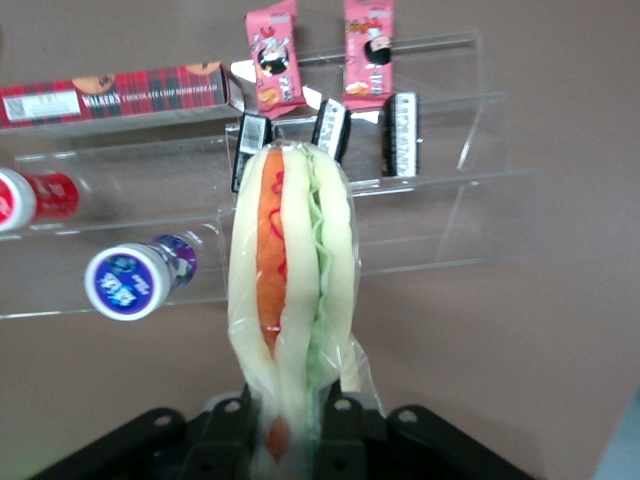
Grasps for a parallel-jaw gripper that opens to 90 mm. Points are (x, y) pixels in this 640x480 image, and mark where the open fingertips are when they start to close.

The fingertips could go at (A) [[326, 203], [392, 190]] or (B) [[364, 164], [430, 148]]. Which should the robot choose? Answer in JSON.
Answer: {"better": "B", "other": "finger_hits_object"}

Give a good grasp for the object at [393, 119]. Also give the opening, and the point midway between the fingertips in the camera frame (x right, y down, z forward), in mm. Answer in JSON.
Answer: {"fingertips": [[361, 155], [433, 166]], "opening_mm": 68, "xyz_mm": [69, -75, 365]}

